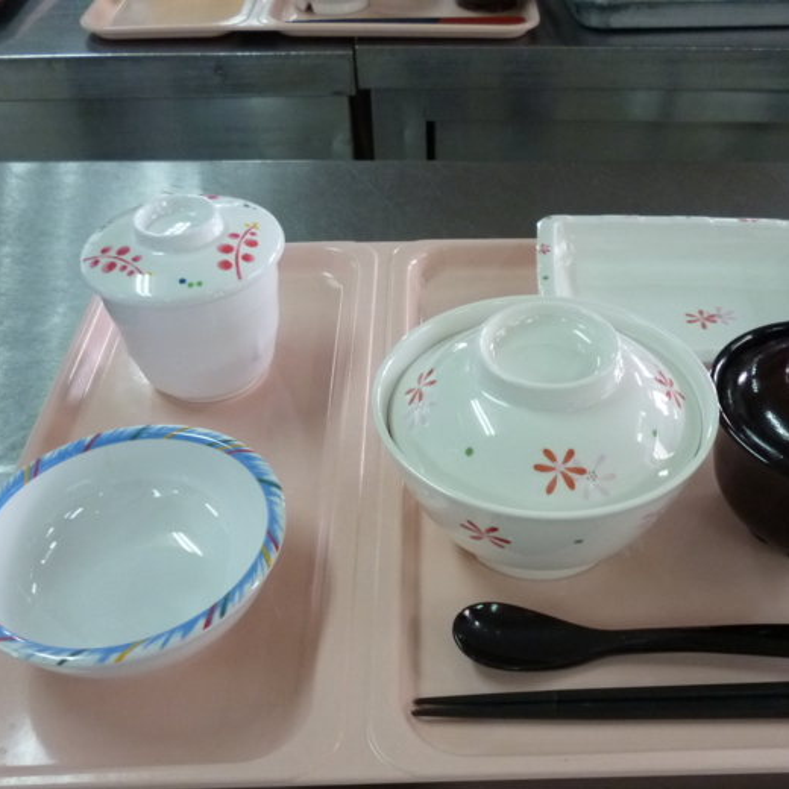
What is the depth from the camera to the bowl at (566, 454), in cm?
39.2
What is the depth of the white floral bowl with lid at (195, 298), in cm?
46.4
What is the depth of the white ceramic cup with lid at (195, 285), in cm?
46.4
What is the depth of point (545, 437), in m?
0.348
